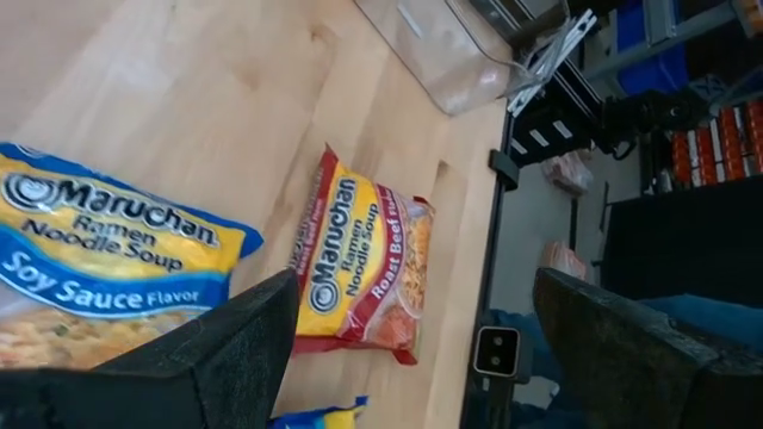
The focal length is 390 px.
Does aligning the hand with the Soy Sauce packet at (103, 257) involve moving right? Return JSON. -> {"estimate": false}
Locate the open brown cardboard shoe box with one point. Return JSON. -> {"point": null}
